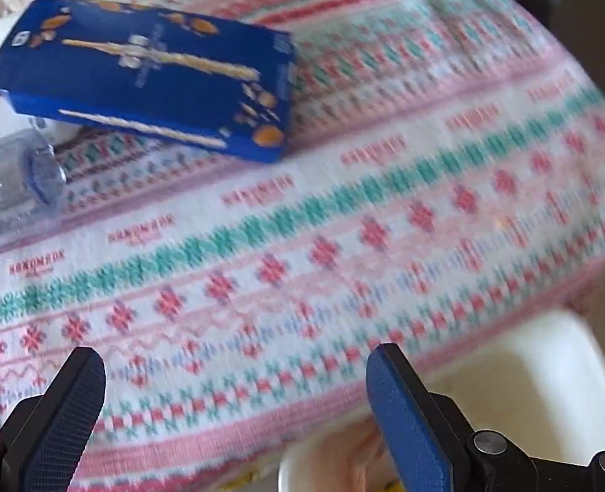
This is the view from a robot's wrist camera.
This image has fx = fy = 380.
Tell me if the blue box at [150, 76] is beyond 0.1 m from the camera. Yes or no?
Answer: yes
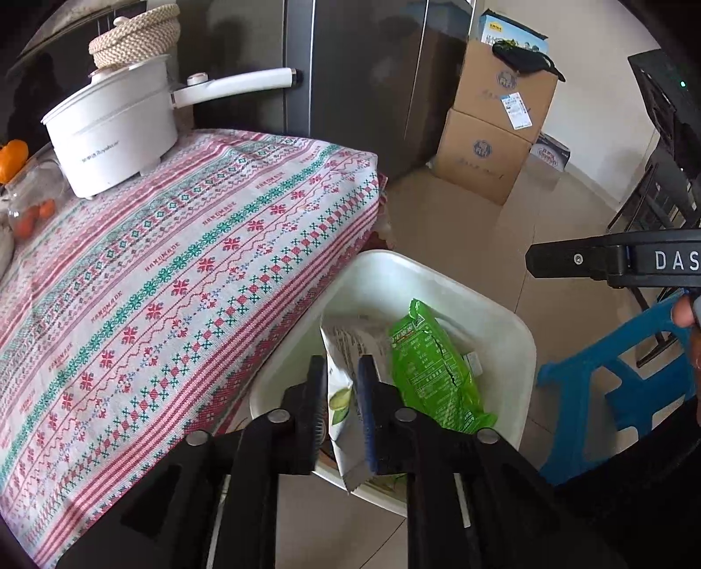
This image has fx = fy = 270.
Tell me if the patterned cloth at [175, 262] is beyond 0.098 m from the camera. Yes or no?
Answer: yes
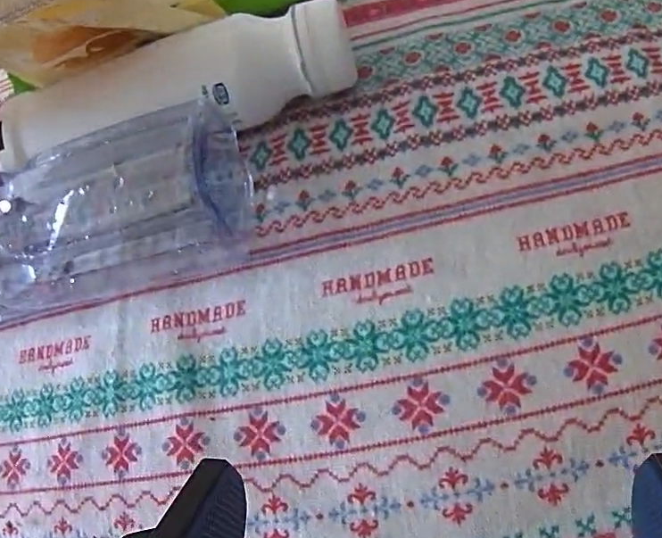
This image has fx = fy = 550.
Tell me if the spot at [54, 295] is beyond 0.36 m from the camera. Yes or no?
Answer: no
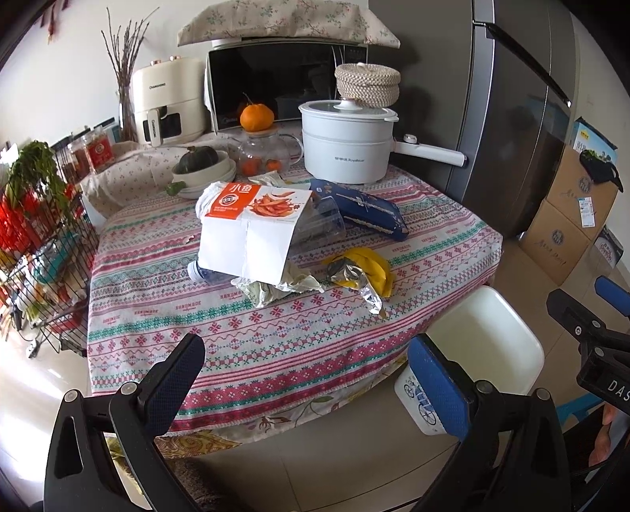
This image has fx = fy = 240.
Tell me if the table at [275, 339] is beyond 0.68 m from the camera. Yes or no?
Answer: no
